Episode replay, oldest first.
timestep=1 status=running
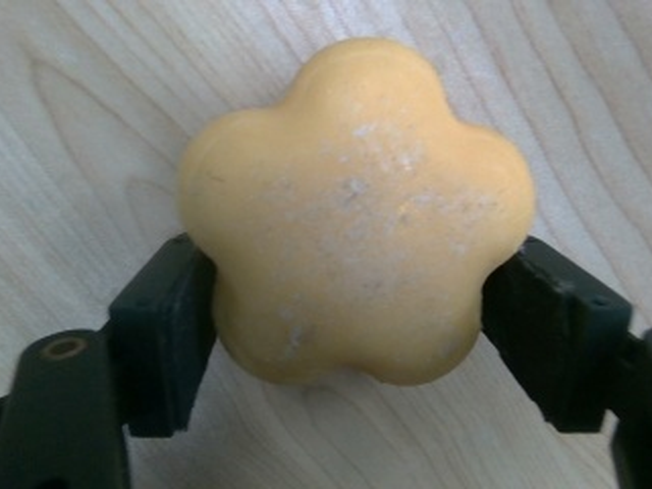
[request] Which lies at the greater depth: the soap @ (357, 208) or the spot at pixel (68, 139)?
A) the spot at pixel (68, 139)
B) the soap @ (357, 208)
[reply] A
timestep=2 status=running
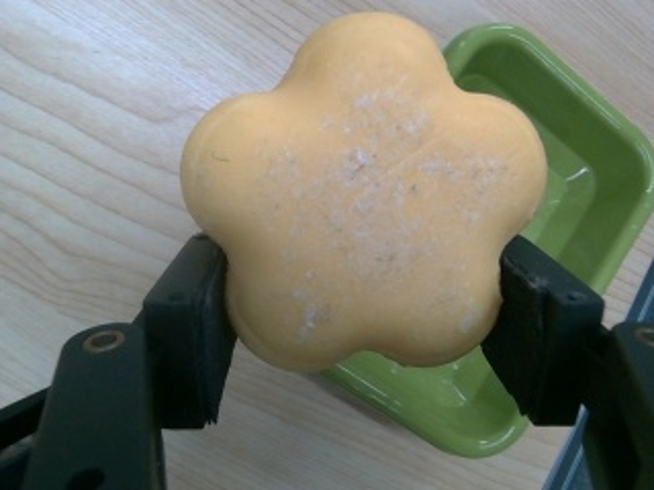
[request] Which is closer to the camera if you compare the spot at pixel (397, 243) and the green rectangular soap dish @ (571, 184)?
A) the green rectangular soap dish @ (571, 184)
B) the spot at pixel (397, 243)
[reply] B
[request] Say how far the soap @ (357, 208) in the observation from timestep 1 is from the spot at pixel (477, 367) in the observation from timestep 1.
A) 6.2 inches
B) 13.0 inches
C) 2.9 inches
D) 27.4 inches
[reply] C
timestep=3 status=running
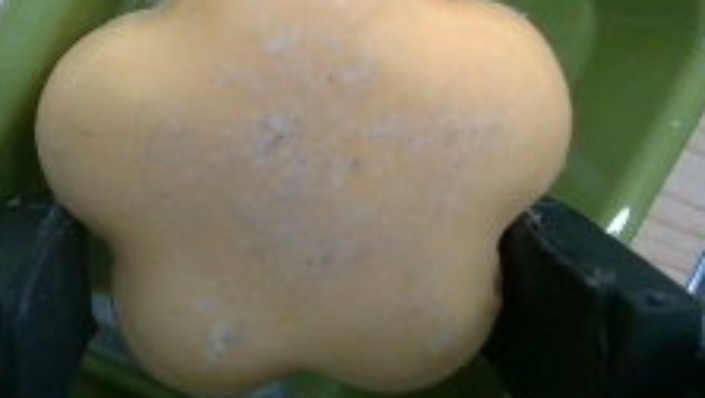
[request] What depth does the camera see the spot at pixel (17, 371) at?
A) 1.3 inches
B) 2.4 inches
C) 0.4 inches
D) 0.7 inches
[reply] B
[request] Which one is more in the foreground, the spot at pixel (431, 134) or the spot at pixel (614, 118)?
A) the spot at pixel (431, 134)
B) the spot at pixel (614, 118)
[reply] A
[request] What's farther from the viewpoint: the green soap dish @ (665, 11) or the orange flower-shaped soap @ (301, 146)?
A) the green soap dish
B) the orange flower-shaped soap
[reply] A
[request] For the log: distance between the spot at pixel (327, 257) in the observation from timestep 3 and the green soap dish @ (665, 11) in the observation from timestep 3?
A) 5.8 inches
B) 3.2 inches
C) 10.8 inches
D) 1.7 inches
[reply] B
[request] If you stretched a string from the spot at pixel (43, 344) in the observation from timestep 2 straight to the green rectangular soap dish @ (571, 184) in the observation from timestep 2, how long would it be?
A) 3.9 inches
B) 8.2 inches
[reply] B
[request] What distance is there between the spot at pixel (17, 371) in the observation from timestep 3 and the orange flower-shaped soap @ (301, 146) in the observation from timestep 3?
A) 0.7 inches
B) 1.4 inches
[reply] B
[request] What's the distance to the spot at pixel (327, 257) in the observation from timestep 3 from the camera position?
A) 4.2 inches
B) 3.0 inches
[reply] B
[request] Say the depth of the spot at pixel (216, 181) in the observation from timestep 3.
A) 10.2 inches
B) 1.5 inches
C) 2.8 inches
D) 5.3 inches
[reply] C
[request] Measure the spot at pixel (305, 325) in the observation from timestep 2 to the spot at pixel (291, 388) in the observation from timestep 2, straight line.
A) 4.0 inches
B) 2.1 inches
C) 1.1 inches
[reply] A
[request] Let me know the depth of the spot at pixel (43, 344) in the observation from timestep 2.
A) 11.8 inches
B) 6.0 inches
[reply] B
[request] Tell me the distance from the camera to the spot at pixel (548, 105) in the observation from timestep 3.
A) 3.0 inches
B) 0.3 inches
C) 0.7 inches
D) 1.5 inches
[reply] A
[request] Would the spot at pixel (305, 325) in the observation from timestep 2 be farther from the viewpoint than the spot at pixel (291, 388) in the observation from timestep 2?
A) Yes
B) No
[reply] B
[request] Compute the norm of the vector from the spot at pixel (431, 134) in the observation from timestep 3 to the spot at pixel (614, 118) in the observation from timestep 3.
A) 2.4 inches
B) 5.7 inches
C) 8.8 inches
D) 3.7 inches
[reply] A
